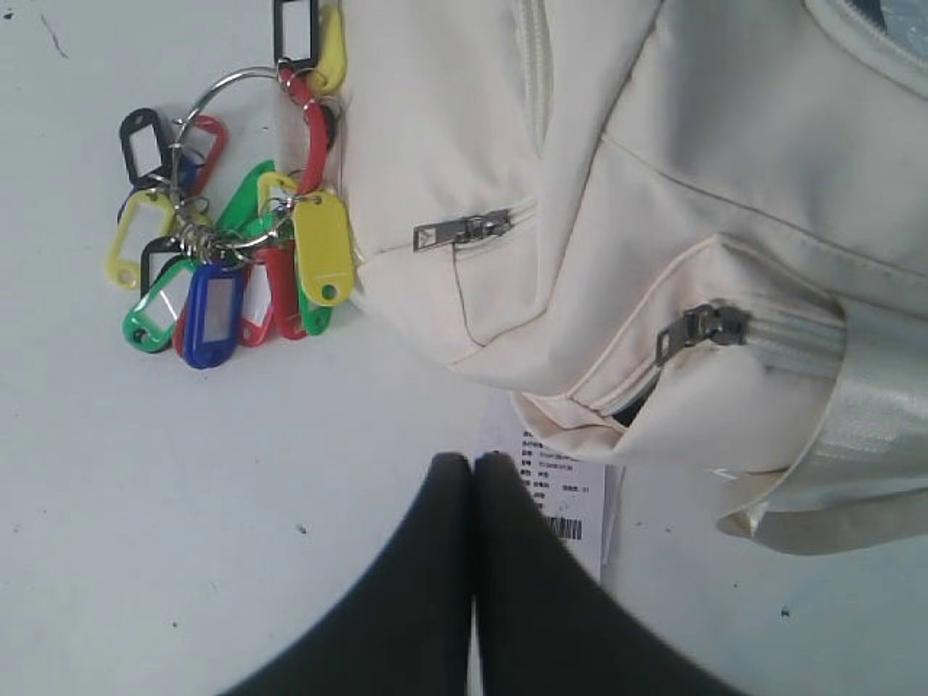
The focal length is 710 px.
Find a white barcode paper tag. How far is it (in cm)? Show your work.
Pixel: (566, 486)
Endpoints: (489, 401), (603, 526)
Span in the image = sqrt((603 - 489)^2 + (526 - 401)^2) = 169 px
True span ≈ 7.4 cm
Depth = focal length * true span / span in the image = 710 * 7.4 / 169 = 31.1 cm
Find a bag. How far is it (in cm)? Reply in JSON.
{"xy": [643, 213], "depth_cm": 18.1}
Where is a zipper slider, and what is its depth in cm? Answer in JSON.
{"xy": [466, 231], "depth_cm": 25.1}
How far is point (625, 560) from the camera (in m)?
0.313
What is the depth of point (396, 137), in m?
0.287
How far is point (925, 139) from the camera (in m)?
0.181
